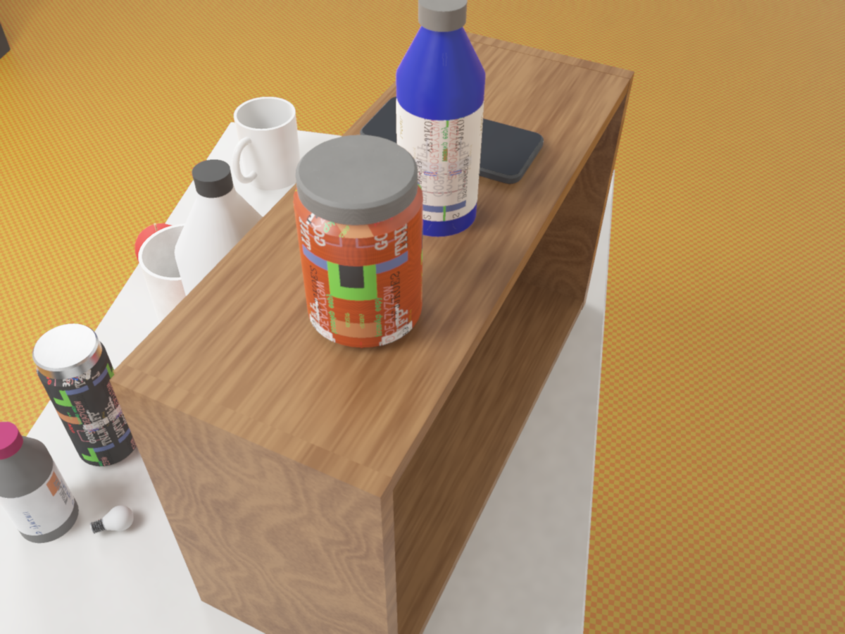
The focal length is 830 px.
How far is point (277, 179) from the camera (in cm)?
112.8
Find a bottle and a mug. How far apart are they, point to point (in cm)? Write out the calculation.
Bottle: pixel (443, 115), depth: about 53.3 cm
Mug: pixel (266, 146), depth: about 108.9 cm
Difference across the image: about 23.8 cm
Depth difference = 108.9 - 53.3 = 55.6 cm
Distance = sqrt(difference across the image^2 + depth difference^2) = sqrt(23.8^2 + 55.6^2) = 60.5 cm
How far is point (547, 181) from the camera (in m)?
0.65
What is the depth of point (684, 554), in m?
1.43
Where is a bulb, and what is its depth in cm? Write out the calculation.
Position in the image: (114, 520)
Edges: (92, 532), (131, 512)
Apparent size = sqrt((131 - 92)^2 + (532 - 512)^2) = 44 px
True size: about 3.9 cm
Depth = focal length * true size / apparent size = 830 * 3.9 / 44 = 73.6 cm
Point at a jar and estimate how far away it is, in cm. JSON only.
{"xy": [84, 393], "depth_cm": 74.3}
